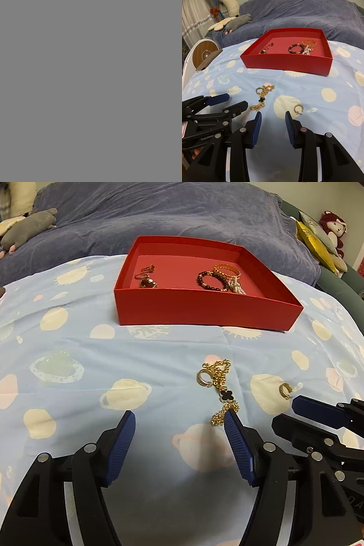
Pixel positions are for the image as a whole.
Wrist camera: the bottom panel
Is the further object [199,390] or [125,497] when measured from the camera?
[199,390]

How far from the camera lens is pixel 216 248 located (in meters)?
0.325

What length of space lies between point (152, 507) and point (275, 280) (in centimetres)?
33.6

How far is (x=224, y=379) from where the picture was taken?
0.165 meters

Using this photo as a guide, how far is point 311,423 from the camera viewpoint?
14.7cm

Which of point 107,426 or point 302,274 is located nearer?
point 107,426

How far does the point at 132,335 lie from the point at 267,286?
248mm

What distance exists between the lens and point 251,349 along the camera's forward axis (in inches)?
7.74

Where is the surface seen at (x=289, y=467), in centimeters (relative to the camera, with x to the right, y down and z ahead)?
(5.2, 4.9, 6.1)

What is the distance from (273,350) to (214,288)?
0.435ft

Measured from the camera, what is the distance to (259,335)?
0.213 meters

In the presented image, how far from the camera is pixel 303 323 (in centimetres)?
26.0

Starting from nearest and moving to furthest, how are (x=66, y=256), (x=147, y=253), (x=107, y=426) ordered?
(x=107, y=426), (x=147, y=253), (x=66, y=256)

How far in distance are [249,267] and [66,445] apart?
1.363 ft

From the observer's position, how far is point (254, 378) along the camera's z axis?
0.172 metres

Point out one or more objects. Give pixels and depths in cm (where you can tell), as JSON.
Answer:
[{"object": "red tray", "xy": [207, 311], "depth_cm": 18.8}, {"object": "worktop", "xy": [73, 350], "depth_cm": 16.0}, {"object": "small gold hoop earring", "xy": [285, 390]}, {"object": "gold chain bracelet", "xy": [218, 389]}]

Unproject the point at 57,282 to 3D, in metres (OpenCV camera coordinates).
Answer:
(-0.231, -0.155, 0.237)

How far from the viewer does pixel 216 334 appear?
0.663ft
